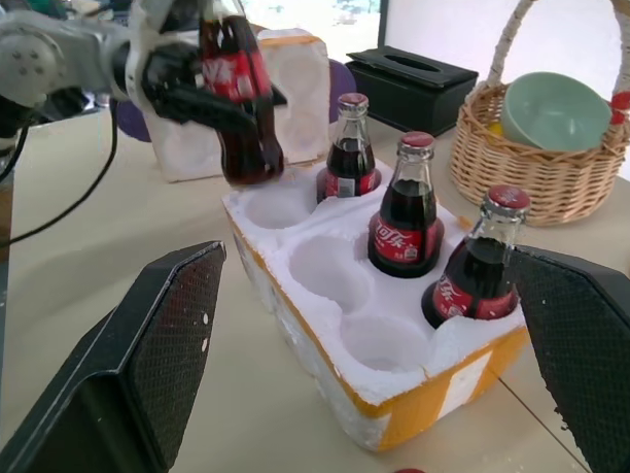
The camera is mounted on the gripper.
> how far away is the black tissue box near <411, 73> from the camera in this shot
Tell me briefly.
About 66.5cm.
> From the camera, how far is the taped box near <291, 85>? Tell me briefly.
55.4cm from the camera.
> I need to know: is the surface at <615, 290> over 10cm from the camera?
no
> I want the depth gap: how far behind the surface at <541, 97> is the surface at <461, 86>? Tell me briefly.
My estimate is 15.7cm.
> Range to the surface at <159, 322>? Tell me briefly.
6.5cm, roughly.
